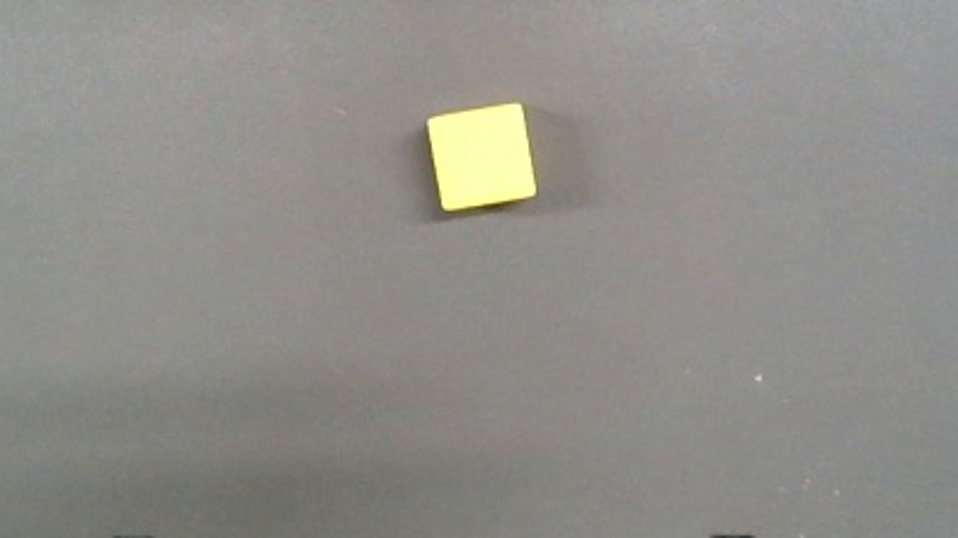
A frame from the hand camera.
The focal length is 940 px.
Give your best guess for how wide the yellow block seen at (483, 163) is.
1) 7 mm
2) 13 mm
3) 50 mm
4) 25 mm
3) 50 mm
